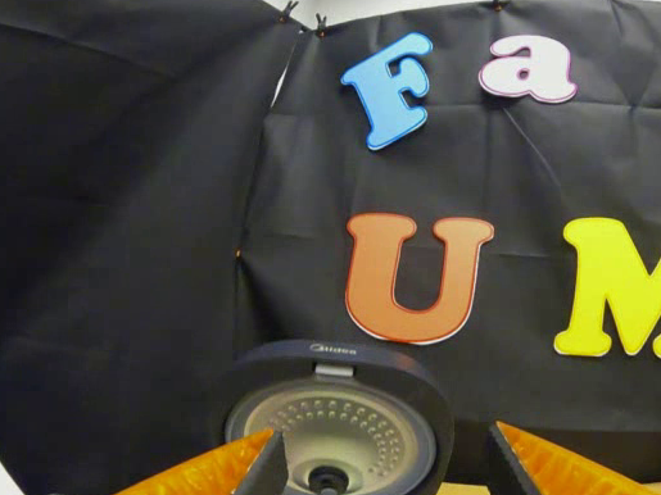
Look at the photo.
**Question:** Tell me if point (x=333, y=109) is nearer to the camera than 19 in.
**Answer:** nope

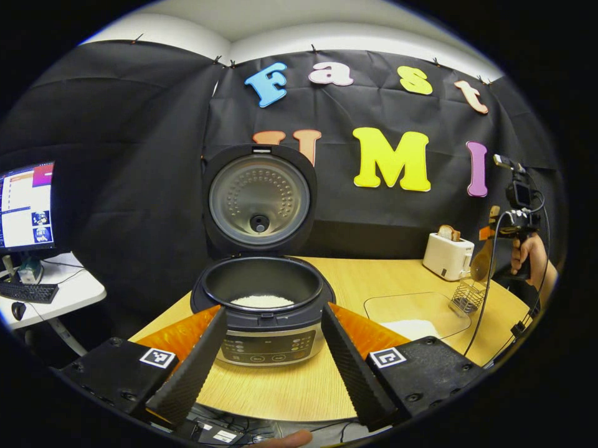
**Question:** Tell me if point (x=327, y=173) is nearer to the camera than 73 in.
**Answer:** yep

